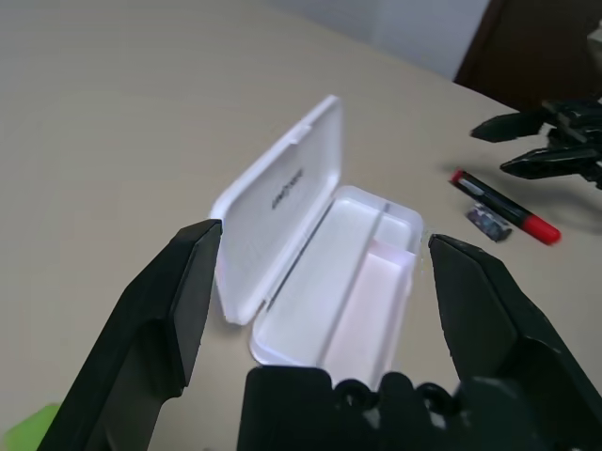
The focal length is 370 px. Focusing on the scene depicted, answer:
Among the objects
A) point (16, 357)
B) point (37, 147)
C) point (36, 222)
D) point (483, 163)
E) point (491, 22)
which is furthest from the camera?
point (491, 22)

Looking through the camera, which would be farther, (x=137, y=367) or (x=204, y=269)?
(x=204, y=269)

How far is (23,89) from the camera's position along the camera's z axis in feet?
1.364

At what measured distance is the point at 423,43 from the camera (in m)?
1.081

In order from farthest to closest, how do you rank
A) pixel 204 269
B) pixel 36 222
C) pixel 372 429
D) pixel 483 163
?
pixel 483 163
pixel 36 222
pixel 204 269
pixel 372 429

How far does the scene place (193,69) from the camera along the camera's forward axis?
540 millimetres

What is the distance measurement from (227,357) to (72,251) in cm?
13.3

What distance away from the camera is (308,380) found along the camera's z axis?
0.200ft

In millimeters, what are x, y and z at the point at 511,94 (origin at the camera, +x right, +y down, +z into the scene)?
(562, -353, 979)

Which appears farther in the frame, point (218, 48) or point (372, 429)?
point (218, 48)

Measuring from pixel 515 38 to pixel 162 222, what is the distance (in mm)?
1019

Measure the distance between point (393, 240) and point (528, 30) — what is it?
0.896m

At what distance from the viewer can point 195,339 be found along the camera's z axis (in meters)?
0.094

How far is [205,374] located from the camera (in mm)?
203

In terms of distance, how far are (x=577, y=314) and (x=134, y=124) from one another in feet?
1.455

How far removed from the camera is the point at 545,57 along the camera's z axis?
0.901 meters

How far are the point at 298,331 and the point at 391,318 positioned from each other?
65mm

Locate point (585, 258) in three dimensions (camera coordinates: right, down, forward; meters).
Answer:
(0.267, 0.030, 0.343)

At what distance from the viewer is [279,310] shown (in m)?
0.243

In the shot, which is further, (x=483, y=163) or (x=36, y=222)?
(x=483, y=163)

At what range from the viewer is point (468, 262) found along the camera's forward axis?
0.313 feet

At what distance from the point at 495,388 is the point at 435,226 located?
301 millimetres

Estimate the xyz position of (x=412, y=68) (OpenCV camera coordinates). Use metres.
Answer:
(0.228, -0.322, 0.747)
